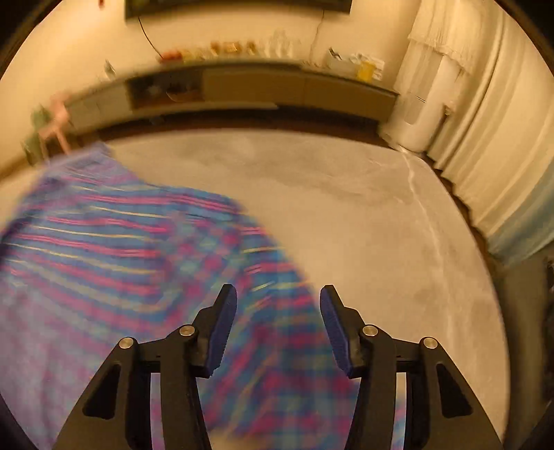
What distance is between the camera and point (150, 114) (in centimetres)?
99.2

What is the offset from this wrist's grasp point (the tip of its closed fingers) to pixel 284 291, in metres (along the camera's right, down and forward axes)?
(0.004, 0.002, 0.015)

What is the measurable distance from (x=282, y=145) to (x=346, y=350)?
8.99 inches

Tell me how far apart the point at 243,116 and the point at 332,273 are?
4.356 ft

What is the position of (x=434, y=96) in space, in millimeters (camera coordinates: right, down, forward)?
(999, -886, 862)

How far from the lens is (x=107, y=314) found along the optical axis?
116 millimetres

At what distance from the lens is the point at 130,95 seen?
87.9 cm

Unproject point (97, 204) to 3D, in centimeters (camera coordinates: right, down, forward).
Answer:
(-19.8, -3.4, 17.2)

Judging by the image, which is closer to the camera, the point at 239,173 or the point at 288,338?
the point at 288,338

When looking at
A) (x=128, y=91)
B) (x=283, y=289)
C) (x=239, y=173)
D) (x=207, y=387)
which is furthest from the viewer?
(x=128, y=91)

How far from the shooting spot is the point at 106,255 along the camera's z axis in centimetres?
14.3

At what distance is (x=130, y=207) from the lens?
173 millimetres

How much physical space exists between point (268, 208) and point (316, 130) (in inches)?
47.35

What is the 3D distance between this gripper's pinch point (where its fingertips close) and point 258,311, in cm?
2.0

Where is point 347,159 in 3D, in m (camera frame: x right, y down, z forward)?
(0.085, -0.092, 0.240)

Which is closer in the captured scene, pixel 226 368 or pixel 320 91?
pixel 226 368

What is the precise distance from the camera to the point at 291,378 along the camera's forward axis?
0.110m

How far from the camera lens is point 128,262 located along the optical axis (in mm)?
143

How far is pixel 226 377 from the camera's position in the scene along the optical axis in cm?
10.7

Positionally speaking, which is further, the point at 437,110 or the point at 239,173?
the point at 437,110

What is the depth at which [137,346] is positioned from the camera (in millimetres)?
64

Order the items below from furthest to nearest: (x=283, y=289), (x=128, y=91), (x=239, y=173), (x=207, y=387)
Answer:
(x=128, y=91) > (x=239, y=173) > (x=283, y=289) > (x=207, y=387)

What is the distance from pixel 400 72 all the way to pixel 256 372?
1663 mm

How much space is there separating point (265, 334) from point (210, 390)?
0.052m

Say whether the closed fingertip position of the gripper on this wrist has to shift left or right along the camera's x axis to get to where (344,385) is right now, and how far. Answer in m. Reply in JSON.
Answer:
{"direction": "right", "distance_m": 0.041}

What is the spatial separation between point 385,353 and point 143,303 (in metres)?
0.150

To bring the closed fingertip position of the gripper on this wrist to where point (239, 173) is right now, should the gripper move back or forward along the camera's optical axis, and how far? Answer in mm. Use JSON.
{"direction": "forward", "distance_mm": 78}
